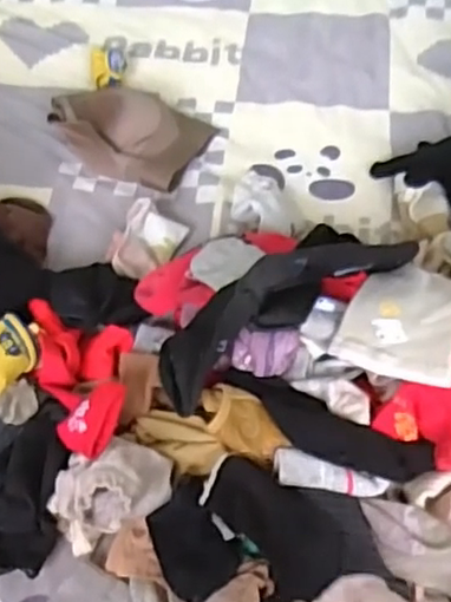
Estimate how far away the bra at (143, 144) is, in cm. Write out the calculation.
Edges: (47, 114), (201, 153)
Actual size ≈ 18.3 cm
Size in pixels = √((201 - 47)² + (153 - 114)²) = 159 px
Focal length ≈ 740 px
Distance from the camera = focal length × actual size / size in pixels = 740 × 18.3 / 159 = 85.2 cm
